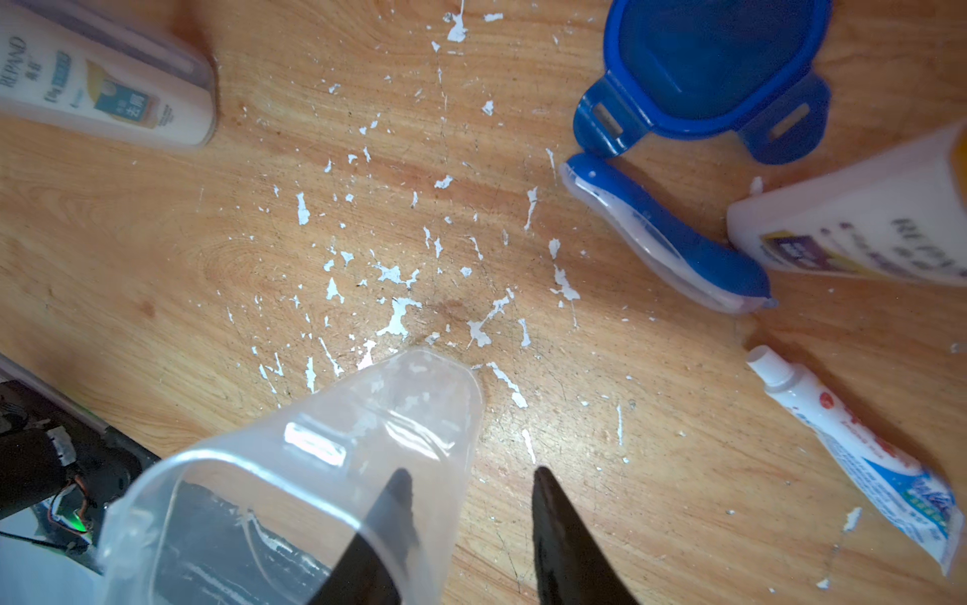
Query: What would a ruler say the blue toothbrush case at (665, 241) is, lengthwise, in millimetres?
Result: 108 millimetres or so.
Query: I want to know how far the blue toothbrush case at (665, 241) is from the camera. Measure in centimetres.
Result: The blue toothbrush case at (665, 241) sits about 15.4 centimetres away.
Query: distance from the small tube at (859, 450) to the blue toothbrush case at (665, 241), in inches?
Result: I'd say 4.3 inches.
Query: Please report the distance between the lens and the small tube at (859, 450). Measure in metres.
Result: About 0.138 metres from the camera.
